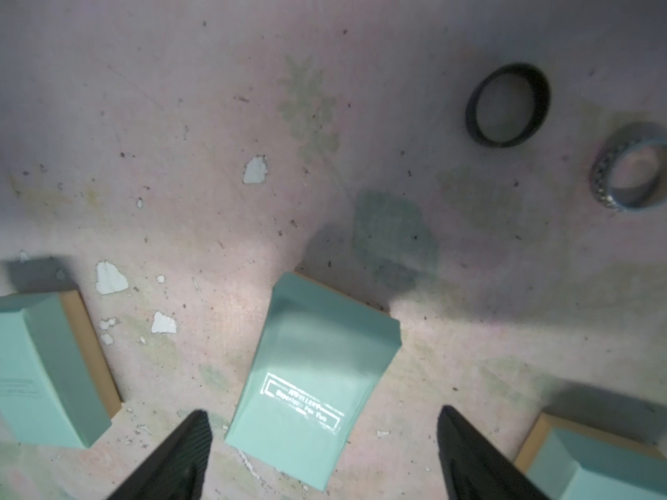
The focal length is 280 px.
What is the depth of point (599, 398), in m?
0.12
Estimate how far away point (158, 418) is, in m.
0.18
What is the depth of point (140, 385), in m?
0.17
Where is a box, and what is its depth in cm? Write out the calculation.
Position in the image: (27, 337)
Opposite edges: (9, 295), (72, 446)
Size in pixels = √((72 - 9)² + (446 - 295)²) = 164 px
Physical size ≈ 8.2 cm
Distance = focal length · physical size / size in pixels = 280 · 8.2 / 164 = 14.0 cm
